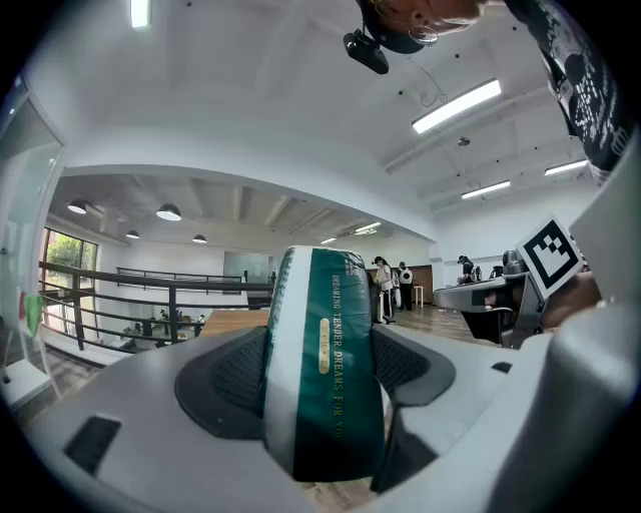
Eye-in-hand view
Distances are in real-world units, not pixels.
The vector from the spot at (420, 272) to the spot at (427, 191) has a length of two hundred sixty-eight centimetres.
Looking through the camera, the spot at (345, 321) is about eight centimetres away.
Relative to the camera, the spot at (420, 272) sits at a depth of four hundred seventy-two centimetres.
Between the spot at (338, 258) and the spot at (277, 239), the object deeper in the scene is the spot at (277, 239).
From the spot at (277, 239) to the spot at (416, 244) it is five hundred eighty-six centimetres.
The distance between the lens and the spot at (416, 244) is four hundred eighty-seven centimetres.
The camera is separated from the spot at (375, 189) by two hundred sixty-nine centimetres.
